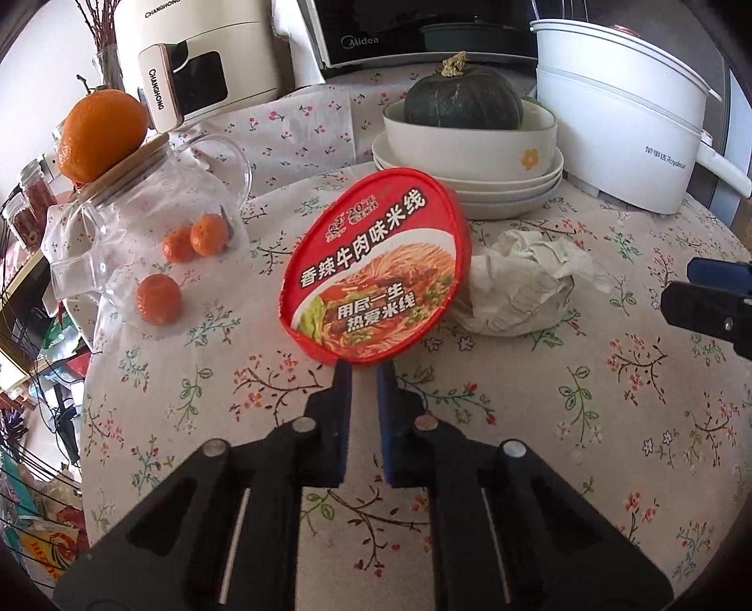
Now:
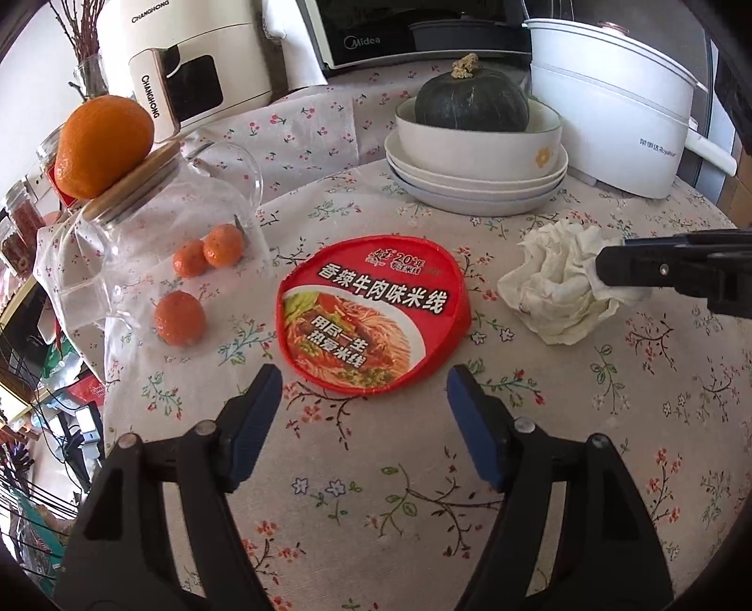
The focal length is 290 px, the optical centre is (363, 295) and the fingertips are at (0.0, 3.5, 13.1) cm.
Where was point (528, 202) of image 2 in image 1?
[513, 206]
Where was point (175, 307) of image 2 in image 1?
[150, 287]
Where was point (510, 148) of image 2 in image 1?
[493, 147]
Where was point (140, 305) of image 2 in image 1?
[130, 285]
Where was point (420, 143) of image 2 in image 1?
[404, 141]
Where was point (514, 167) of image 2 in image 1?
[498, 167]
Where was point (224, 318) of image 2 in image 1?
[199, 302]
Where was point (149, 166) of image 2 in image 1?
[136, 155]
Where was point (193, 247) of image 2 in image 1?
[181, 234]
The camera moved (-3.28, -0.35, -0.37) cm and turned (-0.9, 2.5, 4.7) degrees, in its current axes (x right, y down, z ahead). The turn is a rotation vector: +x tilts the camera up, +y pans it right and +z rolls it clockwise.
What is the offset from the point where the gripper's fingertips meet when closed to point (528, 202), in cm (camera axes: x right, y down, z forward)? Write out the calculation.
In image 1: (513, 206)
Lens distortion: too large to triangulate
Depth ~ 18.8 cm
Right of the camera ~ 12.7 cm
Down from the camera ~ -7.2 cm
Offset = (right, down, depth) - fingertips = (12.7, -7.2, 18.8) - (0.0, 3.5, 13.1) = (12.7, -10.7, 5.7) cm
Would closing now pinch that exact spot? no
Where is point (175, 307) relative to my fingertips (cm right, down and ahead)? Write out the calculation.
In image 1: (150, 287)
Lens distortion: too large to triangulate
Depth ~ 17.4 cm
Right of the camera ~ -13.4 cm
Down from the camera ~ 0.8 cm
Offset = (right, down, depth) - fingertips = (-13.4, 0.8, 17.4) - (0.0, 3.5, 13.1) = (-13.4, -2.7, 4.3) cm
Would closing now pinch that exact spot? no
